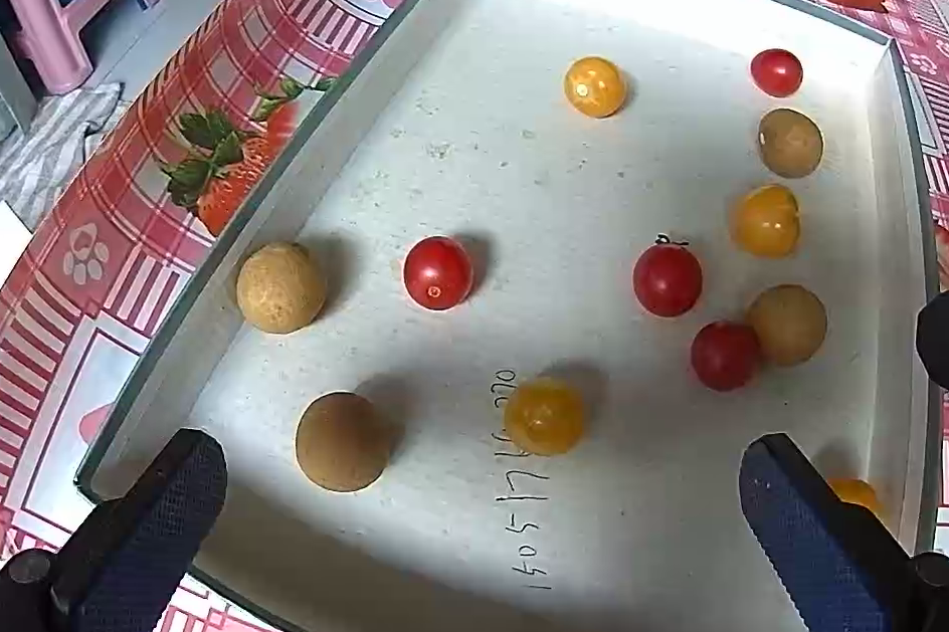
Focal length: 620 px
1. Depth of the red tomato at (436,270) from the viewer, in mm? Digits only.
173
2. Grasp planning: width of the red tomato at (436,270), in mm? Digits only.
20
3. What's the camera's distance to the brown fruit at (342,438), in mm? Digits only.
143
